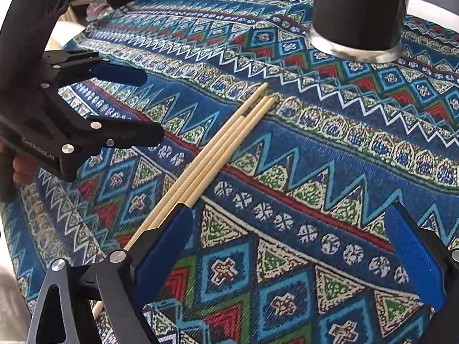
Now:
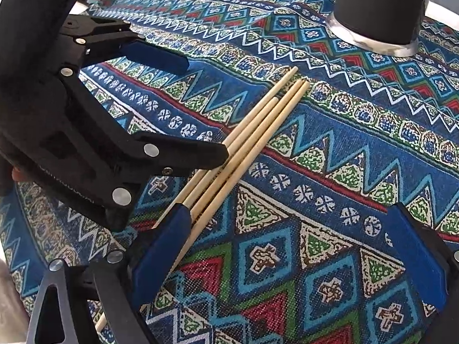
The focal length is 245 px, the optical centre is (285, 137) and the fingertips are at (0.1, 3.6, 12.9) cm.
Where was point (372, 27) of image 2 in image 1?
[348, 35]
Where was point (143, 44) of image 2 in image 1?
[112, 66]
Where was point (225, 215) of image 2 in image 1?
[192, 231]
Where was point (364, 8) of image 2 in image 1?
[338, 16]
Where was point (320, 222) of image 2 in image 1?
[277, 239]
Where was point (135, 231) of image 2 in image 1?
[118, 243]
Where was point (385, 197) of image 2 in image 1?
[347, 215]
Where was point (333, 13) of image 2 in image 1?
[312, 23]
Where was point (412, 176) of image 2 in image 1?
[380, 191]
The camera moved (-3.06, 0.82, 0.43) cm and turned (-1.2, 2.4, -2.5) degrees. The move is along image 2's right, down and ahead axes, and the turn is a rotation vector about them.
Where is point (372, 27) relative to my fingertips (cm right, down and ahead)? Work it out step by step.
Match in image 1: (348, 35)
Lens distortion: too large to triangulate
Depth by eye ≈ 22.0 cm
Right of the camera ≈ 8.9 cm
Down from the camera ≈ -11.3 cm
From the fingertips = (right, down, depth) - fingertips = (8.9, -11.3, 22.0) - (0.1, 3.6, 12.9) = (8.8, -14.9, 9.1) cm
Between the fingers? no
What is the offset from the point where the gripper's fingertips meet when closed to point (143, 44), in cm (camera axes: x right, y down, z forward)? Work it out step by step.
Match in image 1: (112, 66)
Lens distortion: too large to triangulate
Depth by eye ≈ 15.3 cm
Right of the camera ≈ -10.8 cm
Down from the camera ≈ -7.1 cm
From the fingertips = (right, down, depth) - fingertips = (-10.8, -7.1, 15.3) - (0.1, 3.6, 12.9) = (-10.9, -10.7, 2.4) cm
Between the fingers? no
